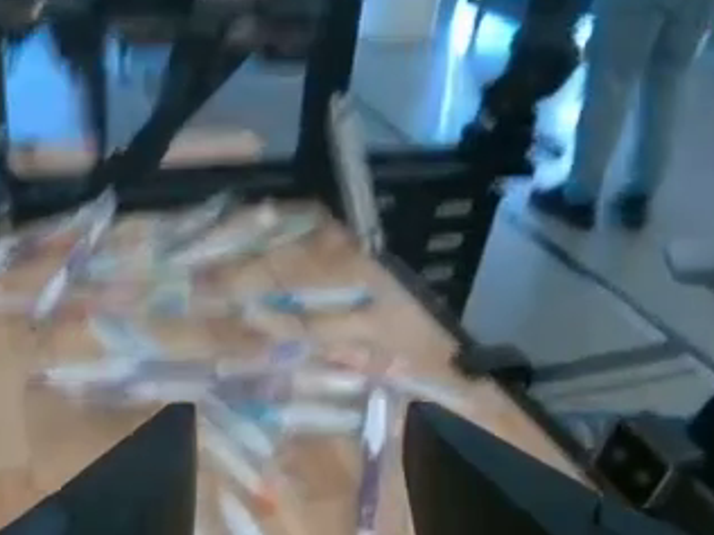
Q: Please verify whether the lens is less than 200 cm from the spot at <502, 262>. True or false?
A: false
Q: What's the distance from my viewpoint to the spot at <532, 283>? Report lengths in cm.
A: approx. 253 cm
Q: Can you tell me which is farther away, the spot at <321, 463> or the spot at <419, 152>?
A: the spot at <419, 152>
Q: What is the distance between the camera and the spot at <186, 217>? Report lengths in cm.
A: approx. 66 cm
Q: In terms of depth, which comes first from the camera: the spot at <489, 278> or the spot at <701, 222>?
A: the spot at <489, 278>
